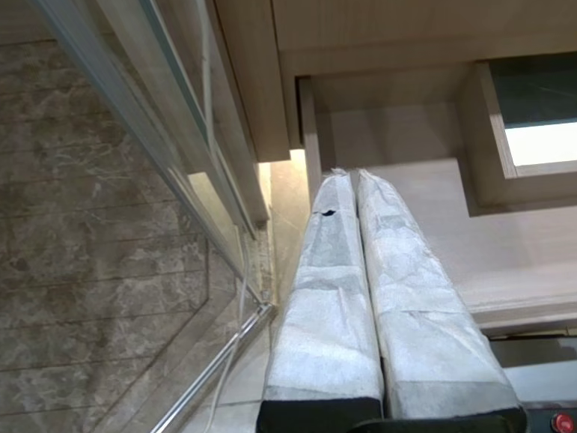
<question>Measure the straight-line distance from the spot at pixel (x=394, y=5) to the spot at pixel (x=545, y=236). Report lengths in centimeters.</question>
<answer>43.5 centimetres.</answer>
<question>Camera-to-spot at pixel (x=116, y=390) range in centimeters?</question>
<answer>89.7 centimetres.</answer>
<question>Guess how far the spot at pixel (x=90, y=398) is from the lens. Report lengths in centimeters.</question>
<answer>89.5 centimetres.</answer>
<question>What depth does the camera see the spot at pixel (x=52, y=343) at in centimeters?</question>
<answer>93.3 centimetres.</answer>
<question>Order the spot at pixel (x=545, y=236) and the spot at pixel (x=40, y=342) by distance to the camera: which is closest?</question>
<answer>The spot at pixel (x=545, y=236).</answer>
<question>Find the distance between the spot at pixel (x=394, y=5) and the camera. Report lengths in centimeters.</question>
<answer>51.9 centimetres.</answer>
<question>I'm wondering how far the spot at pixel (x=90, y=398) is from the spot at pixel (x=40, y=342). Report lengths in centimeters.</question>
<answer>14.8 centimetres.</answer>
